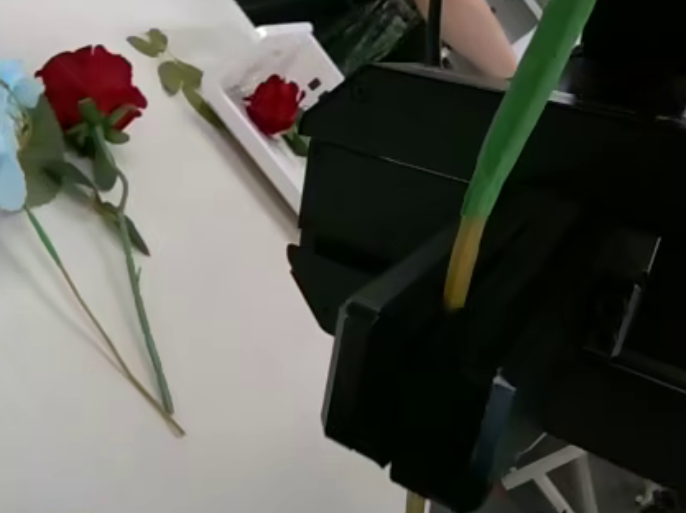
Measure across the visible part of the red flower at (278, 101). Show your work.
Actual size ≈ 7.7 cm
Endpoints: (255, 125), (297, 83)
Apparent size = √((297 - 255)² + (125 - 83)²) = 59 px
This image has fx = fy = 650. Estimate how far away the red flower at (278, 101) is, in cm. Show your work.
Depth = focal length × actual size / apparent size = 650 × 7.7 / 59 = 84.8 cm
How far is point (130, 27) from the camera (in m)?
0.782
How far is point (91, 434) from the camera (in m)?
0.405
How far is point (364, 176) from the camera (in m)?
0.143
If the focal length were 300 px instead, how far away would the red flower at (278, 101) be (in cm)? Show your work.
Depth = focal length × actual size / apparent size = 300 × 7.7 / 59 = 39.2 cm
